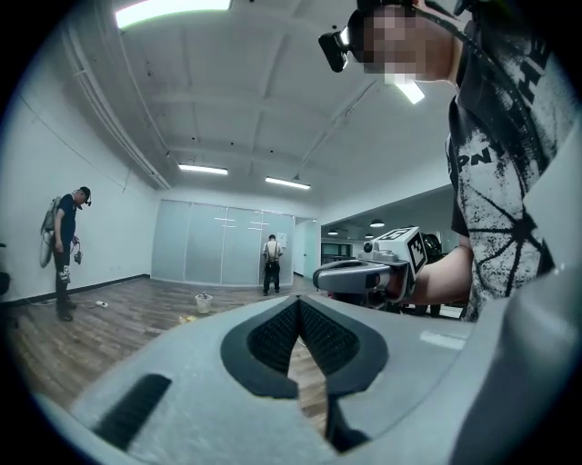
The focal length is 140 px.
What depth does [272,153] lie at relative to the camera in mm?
3338

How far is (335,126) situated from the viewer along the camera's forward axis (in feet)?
8.06

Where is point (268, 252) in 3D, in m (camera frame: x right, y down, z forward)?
(-0.788, 0.715, 4.152)

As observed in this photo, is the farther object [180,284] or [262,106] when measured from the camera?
[180,284]

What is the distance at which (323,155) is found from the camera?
342.8cm

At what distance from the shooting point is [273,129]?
8.673 ft

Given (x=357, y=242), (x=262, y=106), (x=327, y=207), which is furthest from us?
(x=357, y=242)

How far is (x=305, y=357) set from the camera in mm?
1365

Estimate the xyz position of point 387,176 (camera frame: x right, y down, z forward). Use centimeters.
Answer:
(205.2, -117.2, 256.3)

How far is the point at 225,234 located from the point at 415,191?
4784mm

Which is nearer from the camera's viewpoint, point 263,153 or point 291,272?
point 263,153

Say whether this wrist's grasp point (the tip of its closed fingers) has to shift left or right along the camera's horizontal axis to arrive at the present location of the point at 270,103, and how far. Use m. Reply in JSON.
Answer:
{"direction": "left", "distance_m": 0.460}

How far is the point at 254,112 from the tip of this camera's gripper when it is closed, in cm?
328.7

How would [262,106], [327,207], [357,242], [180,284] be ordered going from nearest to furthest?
[262,106] → [180,284] → [327,207] → [357,242]

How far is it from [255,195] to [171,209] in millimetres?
2708

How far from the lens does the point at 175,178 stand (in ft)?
11.28

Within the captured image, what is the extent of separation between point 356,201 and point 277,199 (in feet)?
8.62

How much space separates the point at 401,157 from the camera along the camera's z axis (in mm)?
2195

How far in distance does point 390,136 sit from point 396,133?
14.6 cm

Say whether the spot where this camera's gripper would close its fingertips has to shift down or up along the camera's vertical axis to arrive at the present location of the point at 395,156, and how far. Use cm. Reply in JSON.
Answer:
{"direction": "up", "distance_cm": 162.0}

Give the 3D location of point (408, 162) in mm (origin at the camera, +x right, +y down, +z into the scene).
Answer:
(2245, -1334, 2064)

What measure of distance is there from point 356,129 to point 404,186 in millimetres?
1650

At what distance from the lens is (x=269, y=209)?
15.060 feet

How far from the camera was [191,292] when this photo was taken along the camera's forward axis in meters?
3.14

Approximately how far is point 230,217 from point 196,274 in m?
1.99

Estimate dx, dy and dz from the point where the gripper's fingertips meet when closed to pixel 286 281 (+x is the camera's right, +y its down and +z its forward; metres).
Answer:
(-0.256, 1.703, 4.317)
